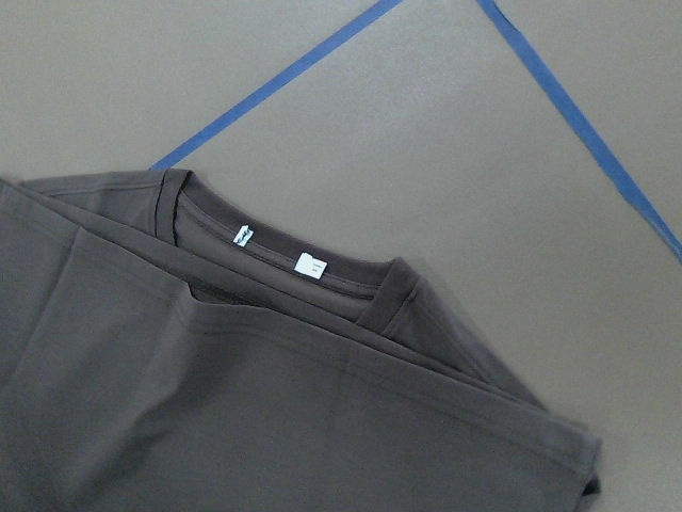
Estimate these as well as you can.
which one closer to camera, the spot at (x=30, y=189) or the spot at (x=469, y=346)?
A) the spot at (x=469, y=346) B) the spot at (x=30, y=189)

A

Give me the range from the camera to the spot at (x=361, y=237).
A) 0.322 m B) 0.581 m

A

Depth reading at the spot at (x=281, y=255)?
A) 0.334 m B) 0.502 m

A

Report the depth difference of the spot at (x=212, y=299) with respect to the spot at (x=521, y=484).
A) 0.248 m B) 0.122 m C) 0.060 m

C

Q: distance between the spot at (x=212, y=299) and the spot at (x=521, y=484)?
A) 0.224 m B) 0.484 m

A

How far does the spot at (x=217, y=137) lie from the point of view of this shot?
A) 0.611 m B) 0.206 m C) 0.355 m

C

